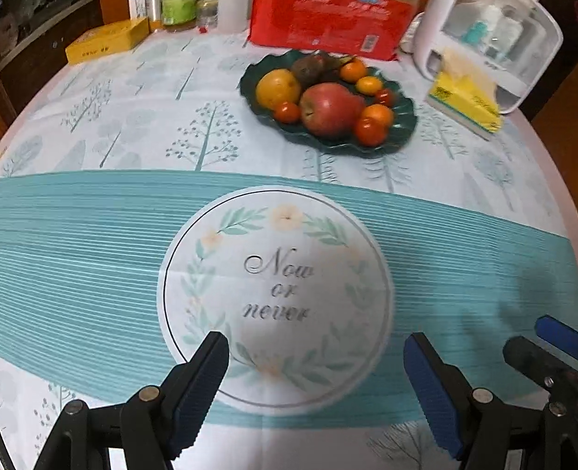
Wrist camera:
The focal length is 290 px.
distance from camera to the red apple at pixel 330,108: 0.27 m
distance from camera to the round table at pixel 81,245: 0.23 m
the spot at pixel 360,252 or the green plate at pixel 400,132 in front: the spot at pixel 360,252
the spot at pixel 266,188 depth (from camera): 0.28 m
